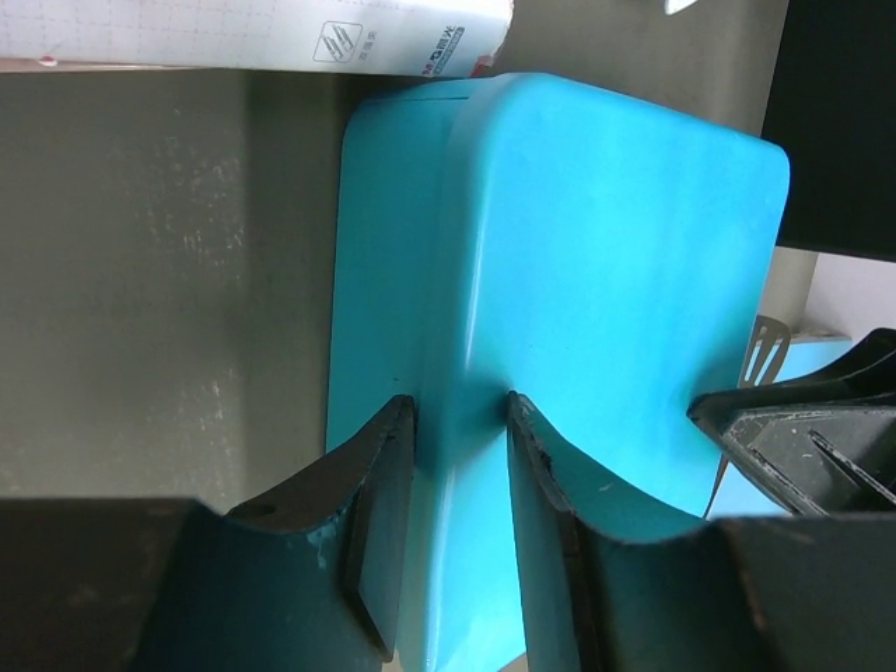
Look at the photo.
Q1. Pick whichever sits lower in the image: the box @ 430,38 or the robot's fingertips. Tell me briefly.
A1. In the image, the robot's fingertips appear lower than the box @ 430,38.

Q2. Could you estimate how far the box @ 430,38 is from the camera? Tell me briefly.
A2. About 133 millimetres.

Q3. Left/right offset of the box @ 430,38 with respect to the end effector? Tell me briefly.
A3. My estimate is 8 millimetres to the left.

